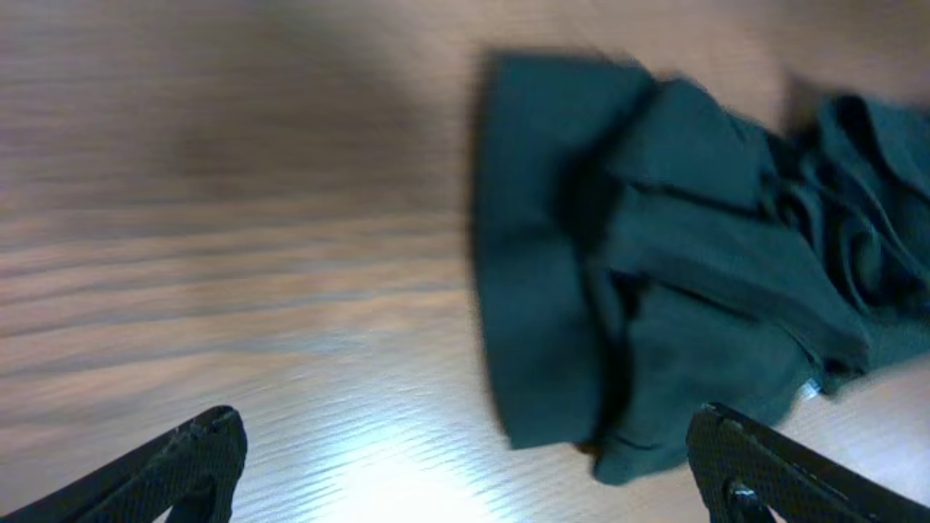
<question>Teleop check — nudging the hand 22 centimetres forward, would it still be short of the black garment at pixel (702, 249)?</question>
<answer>Nope</answer>
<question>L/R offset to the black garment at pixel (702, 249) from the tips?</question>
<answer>Right: 10.1 centimetres</answer>
